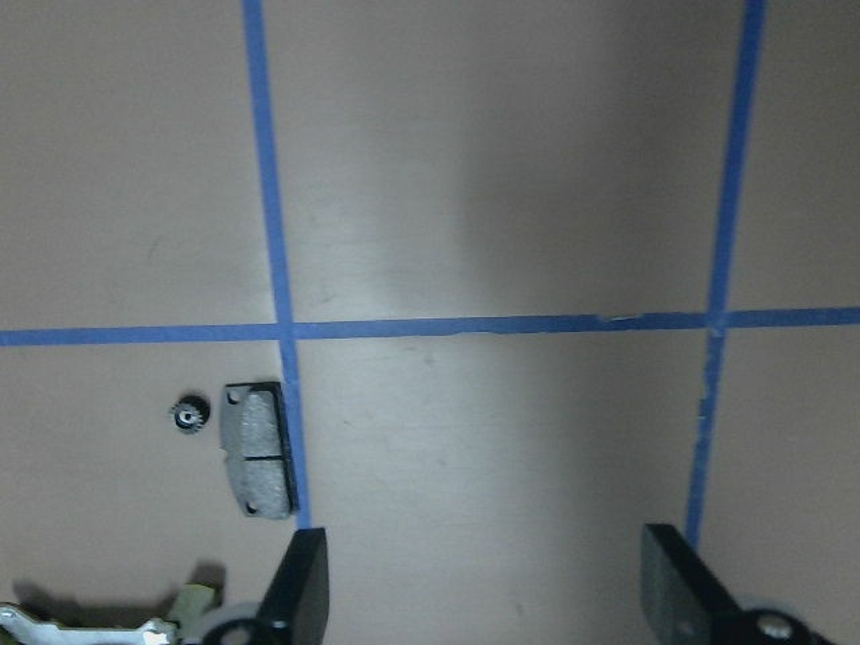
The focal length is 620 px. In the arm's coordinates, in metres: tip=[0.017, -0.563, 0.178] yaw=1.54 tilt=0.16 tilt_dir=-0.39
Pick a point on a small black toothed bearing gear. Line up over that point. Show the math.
Small black toothed bearing gear: pixel (190, 413)
Spot straight below the gripper: (477, 333)
Error right in the image ~ -0.169 m
Error up in the image ~ -0.046 m
Image right, in the arm's axes = (cos(yaw), sin(yaw)) = (cos(1.54), sin(1.54)) = (0.031, 1.000)
Image up, in the arm's axes = (-sin(yaw), cos(yaw)) = (-1.000, 0.031)
Move = error right * image right + error up * image up = -0.169 * (0.031, 1.000) + (-0.046) * (-1.000, 0.031) = (0.041, -0.170) m
New position = tip + move = (0.017, -0.563) + (0.041, -0.170) = (0.058, -0.733) m
Distance to move = sqrt(0.041**2 + (-0.170)**2) = 0.175 m
Lined up before moving (within 0.02 m)? 0.175 >= 0.02, so no
